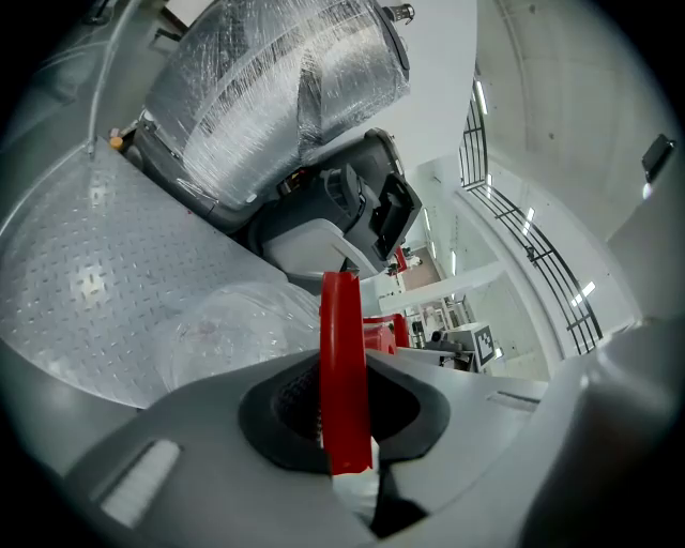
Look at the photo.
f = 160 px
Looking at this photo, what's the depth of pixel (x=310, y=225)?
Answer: 65 centimeters.
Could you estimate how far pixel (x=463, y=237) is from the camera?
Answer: 401 centimeters.
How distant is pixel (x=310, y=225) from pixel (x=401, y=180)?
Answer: 57 centimeters.
